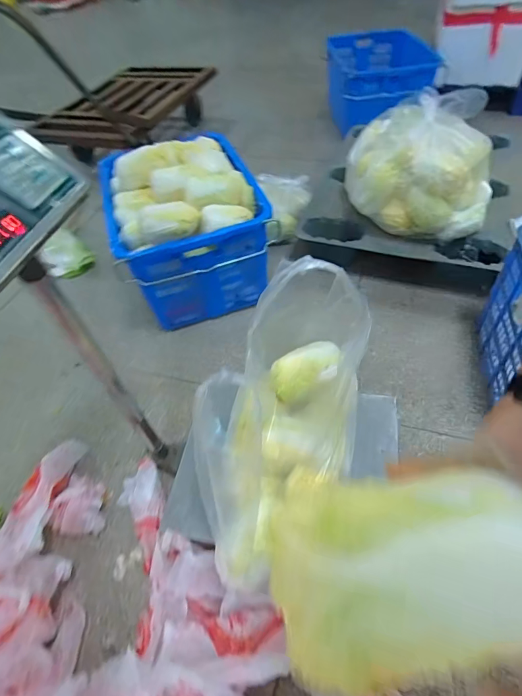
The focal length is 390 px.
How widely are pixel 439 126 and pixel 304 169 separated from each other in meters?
1.02

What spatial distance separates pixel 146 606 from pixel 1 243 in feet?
2.42

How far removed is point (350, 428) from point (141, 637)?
579mm

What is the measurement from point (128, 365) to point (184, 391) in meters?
0.20

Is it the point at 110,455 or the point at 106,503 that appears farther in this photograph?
the point at 110,455

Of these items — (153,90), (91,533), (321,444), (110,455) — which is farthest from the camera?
(153,90)

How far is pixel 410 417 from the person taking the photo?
1069mm

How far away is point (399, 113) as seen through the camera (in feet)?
4.11

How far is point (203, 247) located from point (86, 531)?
788 mm

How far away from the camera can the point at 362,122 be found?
6.447 feet

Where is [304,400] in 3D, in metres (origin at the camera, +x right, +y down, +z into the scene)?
(0.089, 0.106, 0.787)

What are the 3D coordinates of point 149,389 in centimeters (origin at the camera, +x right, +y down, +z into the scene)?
(-35.2, 13.1, 122.9)

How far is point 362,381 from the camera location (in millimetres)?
1138

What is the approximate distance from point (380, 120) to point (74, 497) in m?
1.43

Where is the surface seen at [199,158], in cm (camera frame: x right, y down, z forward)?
(-19.7, -60.6, 124.1)

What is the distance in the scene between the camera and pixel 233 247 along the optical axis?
1.15 metres

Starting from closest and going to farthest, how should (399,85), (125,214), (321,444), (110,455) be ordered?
(321,444), (110,455), (125,214), (399,85)

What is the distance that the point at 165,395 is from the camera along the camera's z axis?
1231 mm

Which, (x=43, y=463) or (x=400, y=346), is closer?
(x=43, y=463)

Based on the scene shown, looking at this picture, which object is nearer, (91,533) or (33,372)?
(91,533)

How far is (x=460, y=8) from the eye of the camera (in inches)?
73.51

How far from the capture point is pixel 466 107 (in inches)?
48.73

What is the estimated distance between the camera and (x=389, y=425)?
0.94 meters
